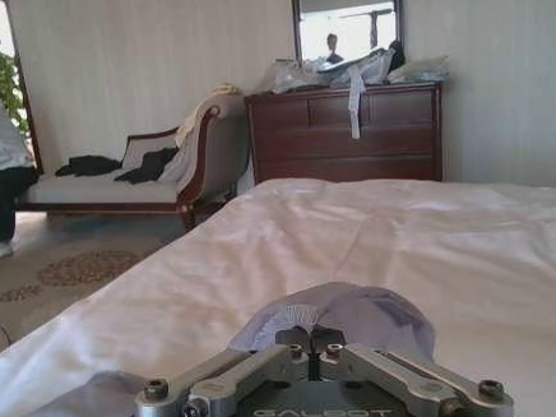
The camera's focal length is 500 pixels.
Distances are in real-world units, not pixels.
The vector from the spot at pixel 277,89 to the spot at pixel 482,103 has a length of 4.3 feet.
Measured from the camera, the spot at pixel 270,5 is 11.3 feet away.
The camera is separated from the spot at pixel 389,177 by 9.8 feet.
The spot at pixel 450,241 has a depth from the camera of 3.2 feet.
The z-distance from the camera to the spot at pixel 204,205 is 11.1 feet.
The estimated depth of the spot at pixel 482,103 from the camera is 10.5 feet.
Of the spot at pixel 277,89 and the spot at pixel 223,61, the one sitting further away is the spot at pixel 223,61.
